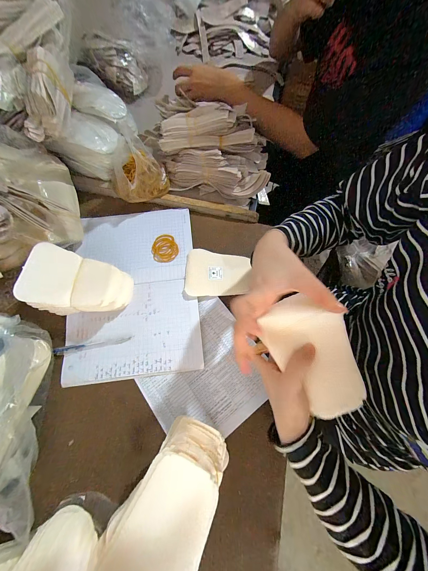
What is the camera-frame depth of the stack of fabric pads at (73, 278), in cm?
37.1
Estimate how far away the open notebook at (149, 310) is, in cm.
42.1
